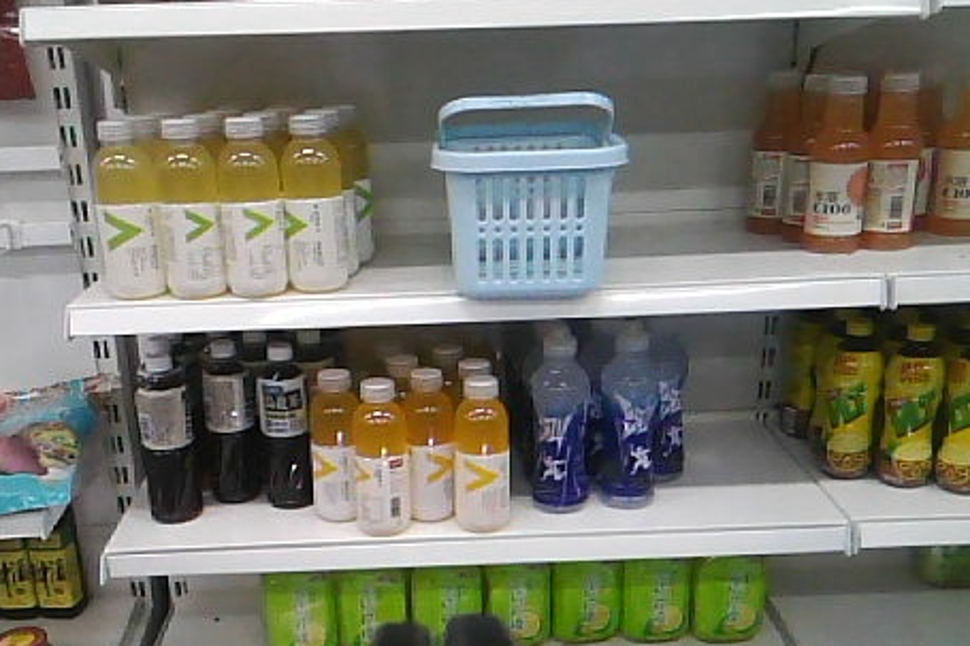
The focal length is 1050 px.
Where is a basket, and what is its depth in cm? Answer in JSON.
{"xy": [527, 195], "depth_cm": 104.8}
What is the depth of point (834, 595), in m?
1.555
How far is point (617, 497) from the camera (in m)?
1.296
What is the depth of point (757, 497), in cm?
131.5
